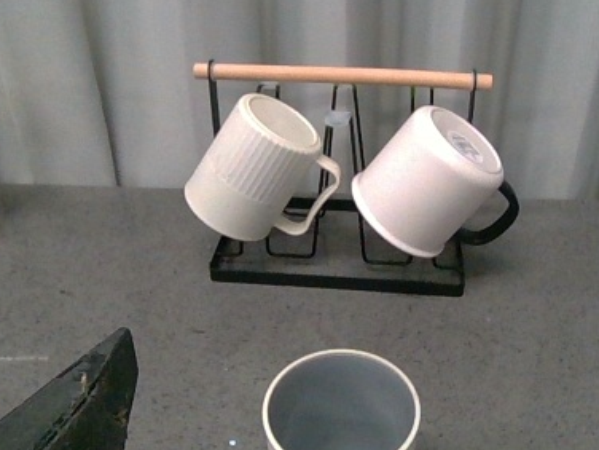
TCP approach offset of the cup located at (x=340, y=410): 19.4 cm
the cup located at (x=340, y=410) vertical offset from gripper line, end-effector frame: down: 23.2 cm
